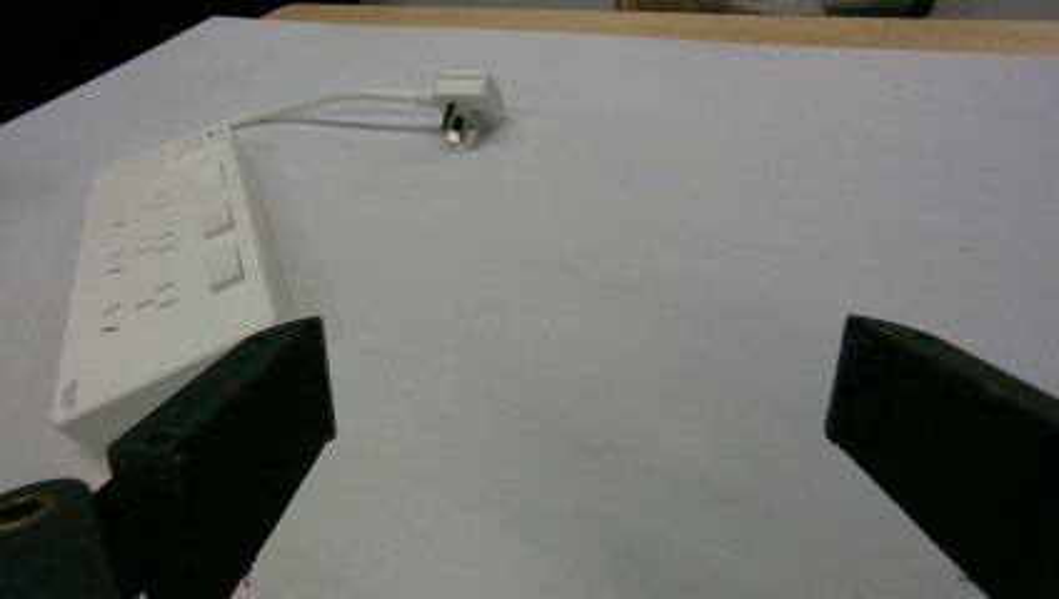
Would the centre of the photo get closer to the white plastic power strip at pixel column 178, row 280 if the white plastic power strip were nudged slightly leftward?
no
Splitting the image down the middle, would the right piece hold less or more of the white plastic power strip than the left piece?
less
